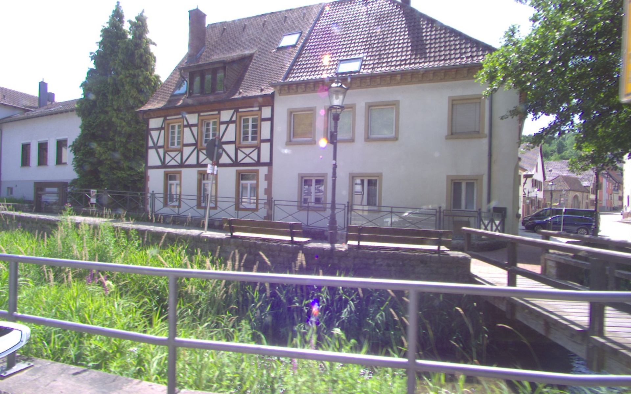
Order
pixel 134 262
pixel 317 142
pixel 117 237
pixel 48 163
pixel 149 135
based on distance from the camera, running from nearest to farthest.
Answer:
1. pixel 134 262
2. pixel 117 237
3. pixel 317 142
4. pixel 149 135
5. pixel 48 163

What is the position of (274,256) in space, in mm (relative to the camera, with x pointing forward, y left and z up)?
(6875, 882, -1096)

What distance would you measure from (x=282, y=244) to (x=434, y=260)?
307 cm

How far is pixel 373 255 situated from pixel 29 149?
116 feet

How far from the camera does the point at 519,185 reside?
1252 centimetres

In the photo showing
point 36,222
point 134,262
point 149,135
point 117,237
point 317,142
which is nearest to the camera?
point 134,262

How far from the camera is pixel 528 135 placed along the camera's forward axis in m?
8.26

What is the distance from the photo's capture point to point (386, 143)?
13.2m

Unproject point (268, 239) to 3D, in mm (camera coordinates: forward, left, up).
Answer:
(7198, 1044, -788)

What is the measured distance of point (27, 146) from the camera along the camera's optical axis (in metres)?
25.9

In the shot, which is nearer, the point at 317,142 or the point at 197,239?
the point at 197,239

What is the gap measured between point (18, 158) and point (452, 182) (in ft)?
106

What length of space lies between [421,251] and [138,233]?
7.12 meters

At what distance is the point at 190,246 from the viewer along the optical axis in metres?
7.81

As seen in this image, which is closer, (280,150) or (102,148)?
(280,150)

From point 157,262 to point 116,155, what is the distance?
15571 mm

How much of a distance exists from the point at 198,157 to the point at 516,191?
14440 millimetres

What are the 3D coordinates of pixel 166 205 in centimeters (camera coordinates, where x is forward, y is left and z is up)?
(1748, 810, -10)

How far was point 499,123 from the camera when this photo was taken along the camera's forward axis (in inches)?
471

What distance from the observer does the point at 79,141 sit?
20.1 metres

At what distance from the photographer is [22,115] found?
27129mm

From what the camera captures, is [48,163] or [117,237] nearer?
[117,237]

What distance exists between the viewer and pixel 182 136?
1699 cm
